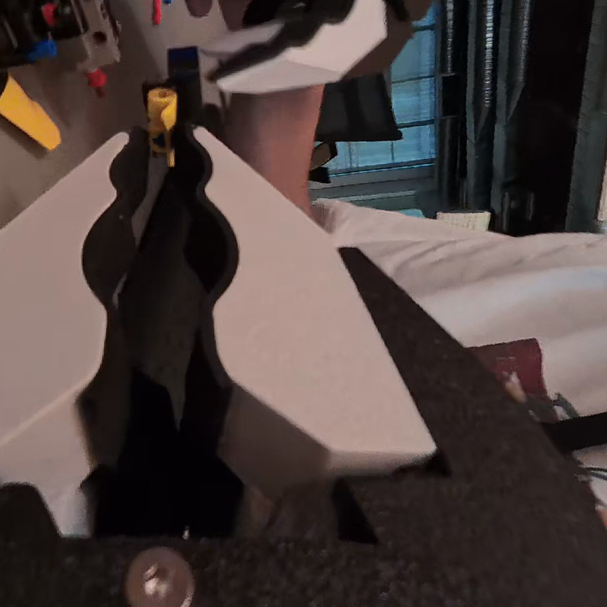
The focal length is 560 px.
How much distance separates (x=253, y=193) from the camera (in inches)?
4.26

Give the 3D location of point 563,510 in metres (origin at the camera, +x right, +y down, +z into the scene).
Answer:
(0.025, 0.021, 0.073)

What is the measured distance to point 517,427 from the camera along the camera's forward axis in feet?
0.262

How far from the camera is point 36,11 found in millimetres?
130

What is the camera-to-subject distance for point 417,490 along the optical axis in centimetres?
7.1

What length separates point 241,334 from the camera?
81 mm

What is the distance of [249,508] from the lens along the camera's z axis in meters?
0.245

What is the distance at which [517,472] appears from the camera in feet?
0.247

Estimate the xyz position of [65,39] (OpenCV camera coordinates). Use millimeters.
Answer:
(-74, -82, 149)

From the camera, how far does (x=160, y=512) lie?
22.9 centimetres

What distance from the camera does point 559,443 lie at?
0.343 meters
